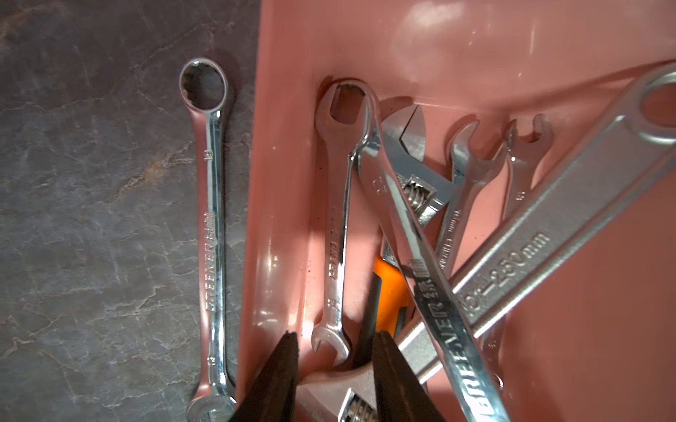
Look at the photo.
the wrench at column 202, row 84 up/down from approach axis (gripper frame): 8.6 centimeters up.
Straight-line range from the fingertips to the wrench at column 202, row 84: 15.3 centimeters.
